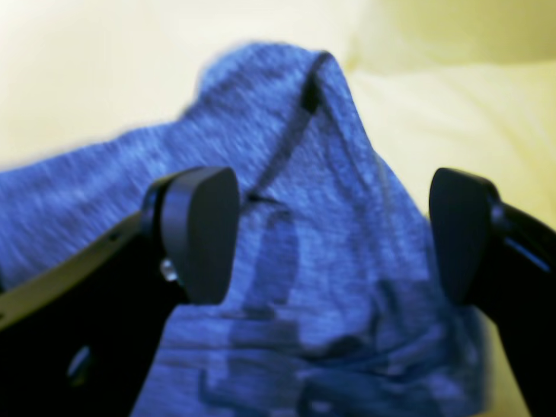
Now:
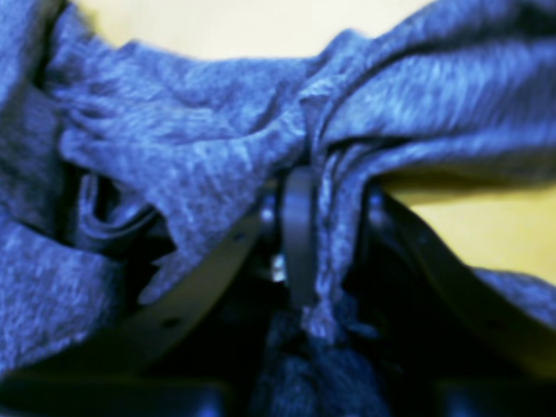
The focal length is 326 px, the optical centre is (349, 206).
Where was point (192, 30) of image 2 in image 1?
[11, 156]
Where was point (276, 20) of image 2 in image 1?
[68, 132]
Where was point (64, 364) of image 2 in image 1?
on the gripper
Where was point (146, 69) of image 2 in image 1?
out of view
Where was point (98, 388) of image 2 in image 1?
on the gripper
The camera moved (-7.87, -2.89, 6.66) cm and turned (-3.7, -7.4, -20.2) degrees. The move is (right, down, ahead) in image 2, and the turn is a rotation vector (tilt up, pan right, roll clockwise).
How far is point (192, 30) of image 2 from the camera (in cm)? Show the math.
Match in image 1: (11, 156)
Lens distortion: too large to triangulate
Estimated depth ≈ 12.8 cm
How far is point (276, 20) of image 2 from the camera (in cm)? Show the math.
Match in image 1: (68, 132)
Lens distortion: small
Corrected for the turn = (68, 132) rotated by (3.7, 7.4, 20.2) degrees = (170, 37)
Parallax in x = 170 − 276 = -106 px
Pixels from centre = 170 − 349 = -179 px
Depth = (focal length × move right − pixels from centre × move ahead) / parallax = (326 × (-7.87) − (-179) × 6.66) / (-106) = (-2565.62 − (-1192.14)) / (-106) = -1373.48 / (-106) = 13.0 cm
